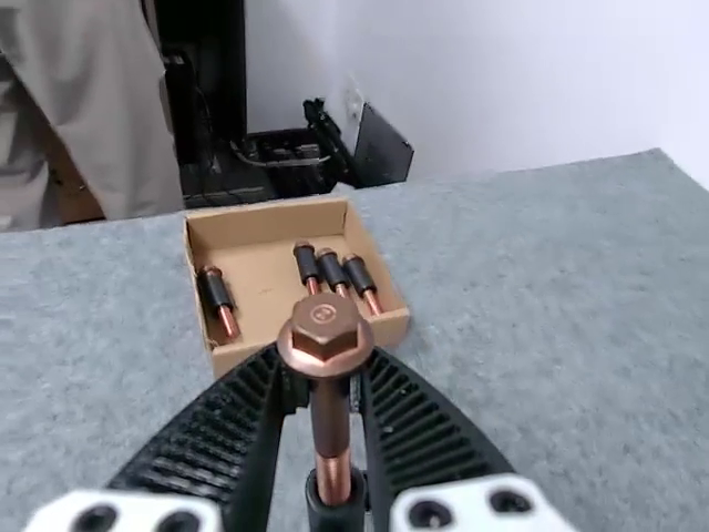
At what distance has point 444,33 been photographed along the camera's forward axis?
3.521 ft

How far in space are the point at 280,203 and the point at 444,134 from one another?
76.8 cm

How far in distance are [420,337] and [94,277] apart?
0.30m

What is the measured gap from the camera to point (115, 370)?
1.289 feet

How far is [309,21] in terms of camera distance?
1606mm

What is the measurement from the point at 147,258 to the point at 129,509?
0.44m

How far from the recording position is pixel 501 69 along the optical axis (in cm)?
93.4

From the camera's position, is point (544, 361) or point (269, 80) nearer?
point (544, 361)

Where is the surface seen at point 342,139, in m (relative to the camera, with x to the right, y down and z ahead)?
(0.005, -0.399, 1.651)

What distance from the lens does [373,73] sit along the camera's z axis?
1405mm

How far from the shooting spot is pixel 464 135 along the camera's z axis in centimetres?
107.1

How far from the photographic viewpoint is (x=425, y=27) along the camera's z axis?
3.723 ft

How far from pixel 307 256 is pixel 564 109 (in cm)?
57.9

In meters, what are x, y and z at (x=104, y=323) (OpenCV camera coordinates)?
(-0.200, 0.053, 0.428)

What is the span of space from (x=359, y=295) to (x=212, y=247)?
15.0cm

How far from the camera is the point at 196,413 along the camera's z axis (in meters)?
0.10

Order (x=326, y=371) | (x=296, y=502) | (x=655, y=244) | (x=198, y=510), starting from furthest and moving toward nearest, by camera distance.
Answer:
(x=655, y=244) → (x=296, y=502) → (x=326, y=371) → (x=198, y=510)

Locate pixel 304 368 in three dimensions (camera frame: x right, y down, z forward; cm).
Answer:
(-0.9, 2.5, 11.6)

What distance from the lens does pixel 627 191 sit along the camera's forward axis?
59.6cm

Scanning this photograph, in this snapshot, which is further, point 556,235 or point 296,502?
point 556,235

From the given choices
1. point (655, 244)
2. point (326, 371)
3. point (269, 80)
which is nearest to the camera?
point (326, 371)

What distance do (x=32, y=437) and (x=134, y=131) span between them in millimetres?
622

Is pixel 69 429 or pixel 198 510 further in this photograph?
pixel 69 429
